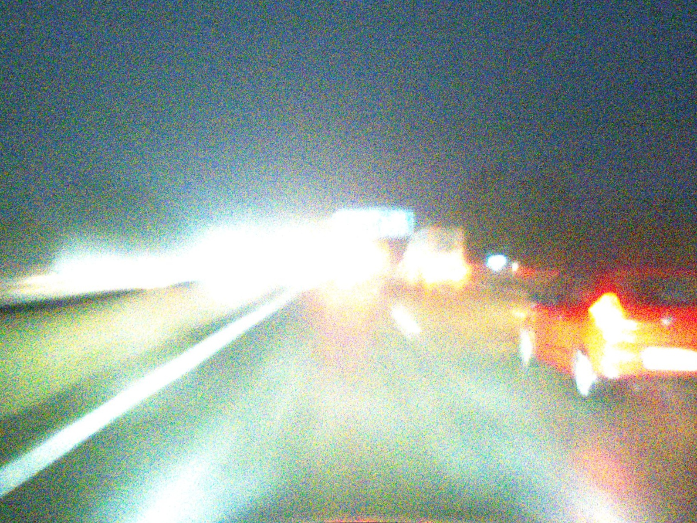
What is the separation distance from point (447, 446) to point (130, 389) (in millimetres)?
3842

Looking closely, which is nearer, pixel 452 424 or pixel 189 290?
pixel 452 424

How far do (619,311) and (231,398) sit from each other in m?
4.19

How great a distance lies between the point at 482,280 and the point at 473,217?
171 inches

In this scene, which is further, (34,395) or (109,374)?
(109,374)

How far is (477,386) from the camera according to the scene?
872 cm

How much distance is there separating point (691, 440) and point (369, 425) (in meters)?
2.87

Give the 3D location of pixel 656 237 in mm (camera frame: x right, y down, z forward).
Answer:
(15534, -1164, 35248)

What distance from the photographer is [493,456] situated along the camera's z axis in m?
5.52

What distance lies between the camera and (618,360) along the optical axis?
677 centimetres

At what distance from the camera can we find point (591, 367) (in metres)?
7.72

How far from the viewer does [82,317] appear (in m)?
9.49

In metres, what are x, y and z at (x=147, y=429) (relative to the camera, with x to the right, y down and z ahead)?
(-1.83, 1.46, 6.45)

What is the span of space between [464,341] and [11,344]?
846cm

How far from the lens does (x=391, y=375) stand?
9.50 metres

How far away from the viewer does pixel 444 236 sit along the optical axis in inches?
2015

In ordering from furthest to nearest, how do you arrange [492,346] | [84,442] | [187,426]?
1. [492,346]
2. [187,426]
3. [84,442]

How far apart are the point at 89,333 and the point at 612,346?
21.7 feet

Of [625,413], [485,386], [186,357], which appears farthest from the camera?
[186,357]

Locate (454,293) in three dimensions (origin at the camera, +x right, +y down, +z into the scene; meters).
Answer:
(7.74, 2.27, 51.18)

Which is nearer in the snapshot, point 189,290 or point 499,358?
point 499,358

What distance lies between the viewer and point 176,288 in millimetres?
14512

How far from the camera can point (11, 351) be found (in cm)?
728
